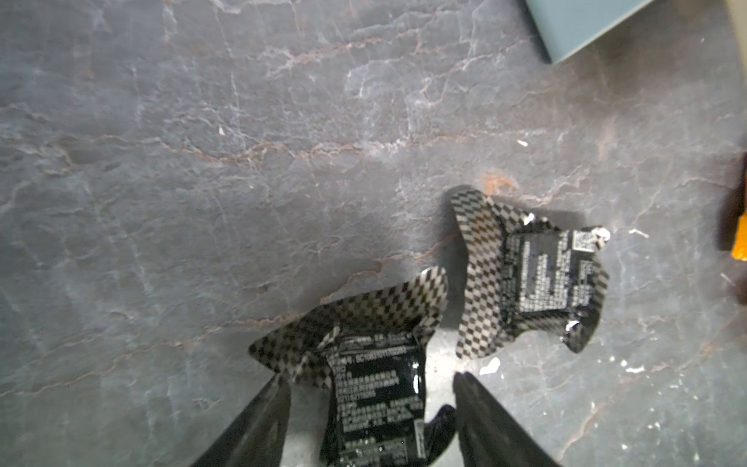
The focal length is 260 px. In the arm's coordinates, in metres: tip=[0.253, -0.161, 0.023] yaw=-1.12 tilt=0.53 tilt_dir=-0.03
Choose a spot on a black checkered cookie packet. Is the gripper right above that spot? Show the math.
Black checkered cookie packet: pixel (405, 307)
Going straight down, the gripper lands at: (371, 383)
Error right in the image ≈ 0.014 m
Error up in the image ≈ 0.024 m
Image right, in the arm's axes = (cos(yaw), sin(yaw)) = (cos(-1.12), sin(-1.12)) = (0.436, -0.900)
Image up, in the arm's axes = (-sin(yaw), cos(yaw)) = (0.900, 0.436)
Move = error right · image right + error up · image up = 0.014 · (0.436, -0.900) + 0.024 · (0.900, 0.436) = (0.028, -0.002) m
Target = tip + move = (0.253, -0.161) + (0.028, -0.002) = (0.281, -0.163) m
Length of the move = √(0.028² + (-0.002)²) = 0.028 m
Lined up (within 0.02 m)? 0.028 ≥ 0.02, so no
